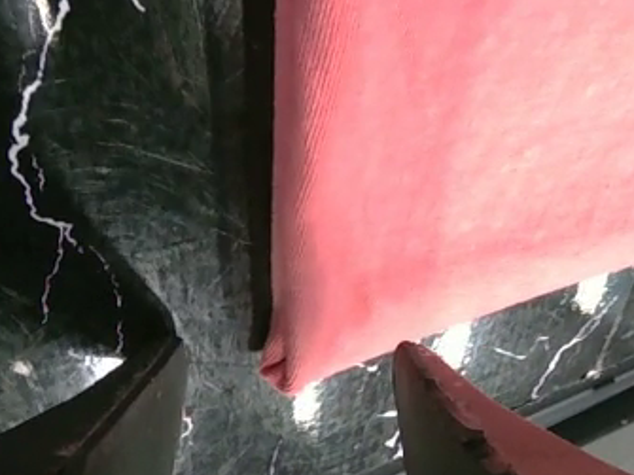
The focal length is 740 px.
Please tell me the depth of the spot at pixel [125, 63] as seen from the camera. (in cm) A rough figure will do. About 11 cm
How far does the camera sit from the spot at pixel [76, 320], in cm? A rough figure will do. About 13 cm
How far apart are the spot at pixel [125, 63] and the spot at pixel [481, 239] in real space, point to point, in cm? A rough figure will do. About 9 cm
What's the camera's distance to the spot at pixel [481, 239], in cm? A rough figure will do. About 16 cm
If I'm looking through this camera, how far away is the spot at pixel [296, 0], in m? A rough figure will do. About 0.11 m
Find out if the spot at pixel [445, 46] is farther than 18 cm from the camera No
